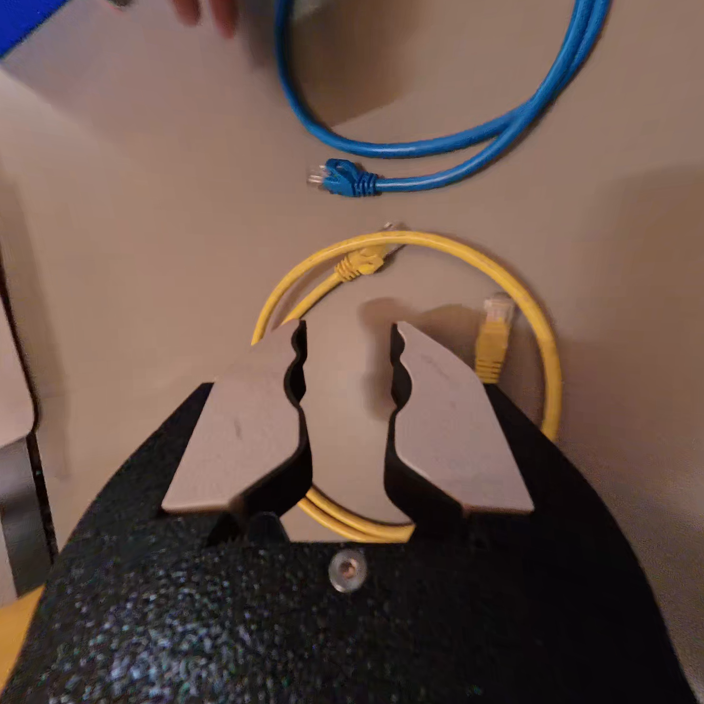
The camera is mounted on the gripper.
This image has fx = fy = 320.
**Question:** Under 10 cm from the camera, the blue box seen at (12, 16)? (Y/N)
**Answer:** N.

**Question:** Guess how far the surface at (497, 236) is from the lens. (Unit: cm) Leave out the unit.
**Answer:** 15.0

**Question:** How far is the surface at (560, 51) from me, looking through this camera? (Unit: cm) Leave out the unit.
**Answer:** 12.7

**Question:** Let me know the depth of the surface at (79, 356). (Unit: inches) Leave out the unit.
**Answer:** 11.2

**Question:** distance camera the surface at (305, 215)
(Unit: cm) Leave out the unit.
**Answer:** 18.8

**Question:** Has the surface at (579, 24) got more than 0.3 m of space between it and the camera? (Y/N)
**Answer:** N.

